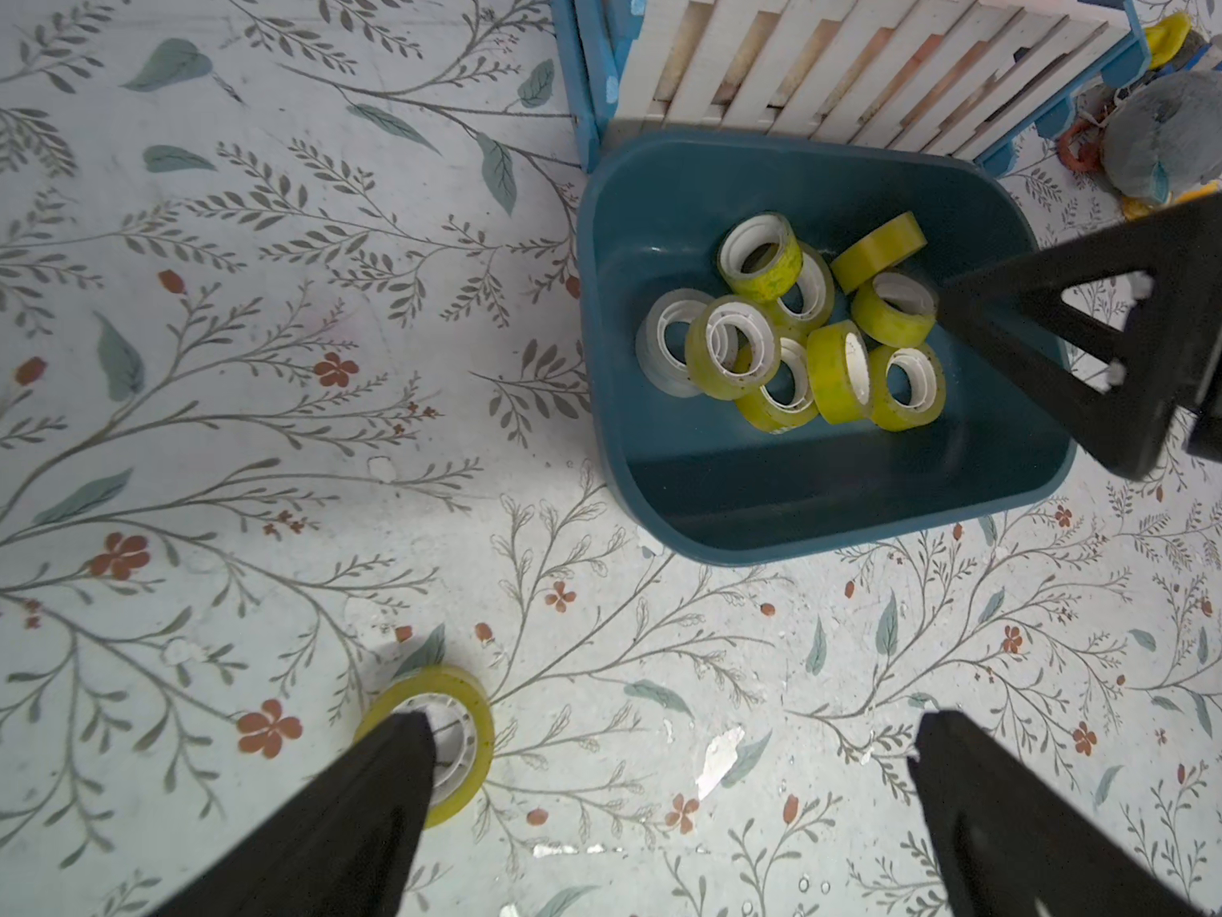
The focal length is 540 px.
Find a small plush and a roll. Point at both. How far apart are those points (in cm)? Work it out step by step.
Small plush: pixel (1177, 128), depth ≈ 36.6 cm
Roll: pixel (835, 348), depth ≈ 26.4 cm
Offset across the image ≈ 30.5 cm
Depth offset = 36.6 − 26.4 = 10.2 cm
Straight-line distance = √(offset across the image² + depth offset²) = √(30.5² + 10.2²) = 32.2 cm
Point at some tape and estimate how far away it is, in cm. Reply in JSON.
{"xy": [894, 242], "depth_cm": 28.2}
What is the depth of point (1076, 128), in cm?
40.7
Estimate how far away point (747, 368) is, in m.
0.26
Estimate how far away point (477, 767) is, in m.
0.20
